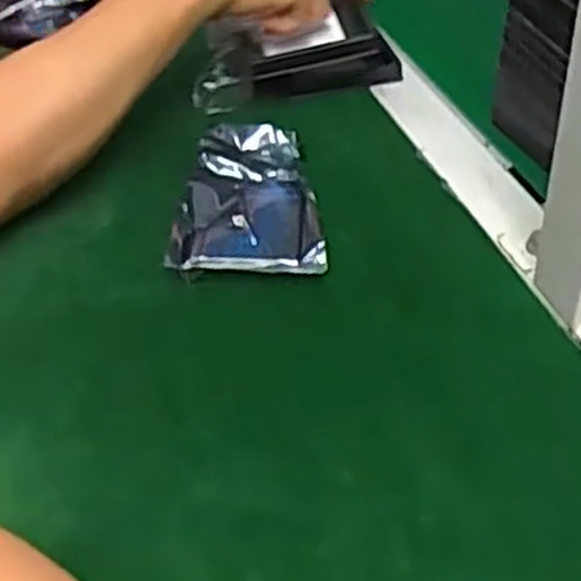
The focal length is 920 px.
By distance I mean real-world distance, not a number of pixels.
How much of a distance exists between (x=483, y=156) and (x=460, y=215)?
6.6 cm

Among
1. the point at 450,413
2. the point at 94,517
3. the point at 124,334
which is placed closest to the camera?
the point at 94,517

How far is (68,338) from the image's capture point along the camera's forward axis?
471 millimetres

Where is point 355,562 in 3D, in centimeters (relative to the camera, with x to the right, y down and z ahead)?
(2.5, 10.5, 36.8)

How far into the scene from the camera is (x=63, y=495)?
1.300 feet

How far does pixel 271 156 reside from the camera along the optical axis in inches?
23.10

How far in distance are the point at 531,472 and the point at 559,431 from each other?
0.028 meters

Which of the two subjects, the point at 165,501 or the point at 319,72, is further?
the point at 319,72

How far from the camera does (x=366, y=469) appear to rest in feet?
1.325

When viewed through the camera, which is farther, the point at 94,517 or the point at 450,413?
the point at 450,413

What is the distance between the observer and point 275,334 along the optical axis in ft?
1.544

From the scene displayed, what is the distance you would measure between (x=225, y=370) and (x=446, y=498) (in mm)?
122

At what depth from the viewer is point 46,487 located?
15.75 inches

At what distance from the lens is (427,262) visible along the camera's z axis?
1.695ft

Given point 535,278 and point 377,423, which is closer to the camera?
point 377,423

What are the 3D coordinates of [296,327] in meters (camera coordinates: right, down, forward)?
(0.003, 0.018, 0.475)

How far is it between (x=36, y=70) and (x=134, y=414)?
0.197m

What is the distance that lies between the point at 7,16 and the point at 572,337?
532 mm

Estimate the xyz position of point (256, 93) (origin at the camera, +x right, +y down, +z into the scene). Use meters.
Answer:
(-0.024, -0.137, 0.630)

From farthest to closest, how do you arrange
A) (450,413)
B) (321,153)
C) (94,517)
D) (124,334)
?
(321,153) > (124,334) > (450,413) > (94,517)

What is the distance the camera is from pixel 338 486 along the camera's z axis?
0.398 meters

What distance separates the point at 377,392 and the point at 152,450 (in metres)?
0.107

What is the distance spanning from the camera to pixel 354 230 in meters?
0.528
